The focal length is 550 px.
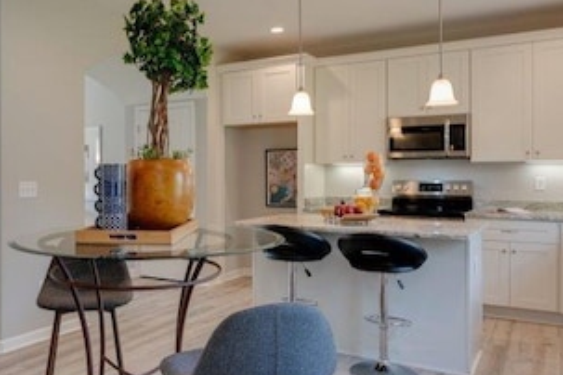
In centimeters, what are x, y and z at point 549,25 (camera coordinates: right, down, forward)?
(247, -156, 575)

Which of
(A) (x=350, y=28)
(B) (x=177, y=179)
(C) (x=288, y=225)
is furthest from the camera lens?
(A) (x=350, y=28)

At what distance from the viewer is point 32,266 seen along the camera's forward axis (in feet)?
13.0

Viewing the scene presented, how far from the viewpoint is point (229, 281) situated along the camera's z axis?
6523 millimetres

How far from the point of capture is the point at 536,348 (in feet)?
14.6

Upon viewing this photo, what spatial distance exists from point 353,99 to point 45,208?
3.41 metres

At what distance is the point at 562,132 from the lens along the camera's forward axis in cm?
531

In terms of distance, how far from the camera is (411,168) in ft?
20.1

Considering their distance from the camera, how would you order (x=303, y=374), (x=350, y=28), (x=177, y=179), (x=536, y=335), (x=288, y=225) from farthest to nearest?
(x=350, y=28), (x=536, y=335), (x=288, y=225), (x=177, y=179), (x=303, y=374)

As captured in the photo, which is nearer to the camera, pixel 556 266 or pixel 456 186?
pixel 556 266

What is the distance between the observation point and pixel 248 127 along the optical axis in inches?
266

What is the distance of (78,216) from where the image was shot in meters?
4.35

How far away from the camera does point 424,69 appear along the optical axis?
5.71m

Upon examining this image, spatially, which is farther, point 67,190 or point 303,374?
point 67,190

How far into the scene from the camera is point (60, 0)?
4.17m

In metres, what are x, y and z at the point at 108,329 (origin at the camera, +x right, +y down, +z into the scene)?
(-1.41, 1.15, 4.33)

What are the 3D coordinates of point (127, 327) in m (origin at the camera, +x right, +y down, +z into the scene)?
(-1.29, 1.16, 4.45)

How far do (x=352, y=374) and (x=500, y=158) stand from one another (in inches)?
110

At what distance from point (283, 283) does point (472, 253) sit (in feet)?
4.11

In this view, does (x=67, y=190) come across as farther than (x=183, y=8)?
Yes

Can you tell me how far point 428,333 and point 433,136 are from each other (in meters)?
2.44

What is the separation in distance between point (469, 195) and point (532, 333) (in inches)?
58.7

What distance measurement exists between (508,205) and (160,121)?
4706mm
